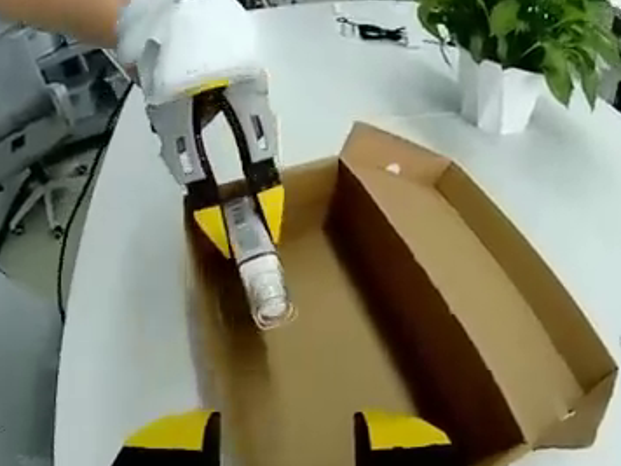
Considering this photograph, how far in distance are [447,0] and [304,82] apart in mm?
340

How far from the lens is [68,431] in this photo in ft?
0.803

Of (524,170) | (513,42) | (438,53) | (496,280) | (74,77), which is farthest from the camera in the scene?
(74,77)

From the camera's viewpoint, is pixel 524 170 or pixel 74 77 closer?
pixel 524 170

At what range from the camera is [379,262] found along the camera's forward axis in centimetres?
32.7

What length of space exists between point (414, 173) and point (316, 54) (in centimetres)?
59.2

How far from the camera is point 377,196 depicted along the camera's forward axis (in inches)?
12.55

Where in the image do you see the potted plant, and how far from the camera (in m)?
[511,23], 0.361 m

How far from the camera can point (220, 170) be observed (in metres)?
0.505

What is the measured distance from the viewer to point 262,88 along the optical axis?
9.65 inches

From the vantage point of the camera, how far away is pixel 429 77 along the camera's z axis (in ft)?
2.368

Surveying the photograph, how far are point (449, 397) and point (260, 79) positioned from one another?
0.881 ft

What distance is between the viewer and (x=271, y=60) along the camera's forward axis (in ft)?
2.732

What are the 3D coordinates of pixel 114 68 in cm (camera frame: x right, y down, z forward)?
(-129.8, -113.1, 204.9)

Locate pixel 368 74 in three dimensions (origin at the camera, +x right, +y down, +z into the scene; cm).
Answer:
(12.9, -34.3, 73.6)

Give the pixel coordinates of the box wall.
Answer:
(477, 294)

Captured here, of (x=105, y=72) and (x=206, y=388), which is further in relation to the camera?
(x=105, y=72)

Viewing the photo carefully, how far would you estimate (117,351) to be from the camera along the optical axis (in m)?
0.308

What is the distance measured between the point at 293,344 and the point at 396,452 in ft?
0.778
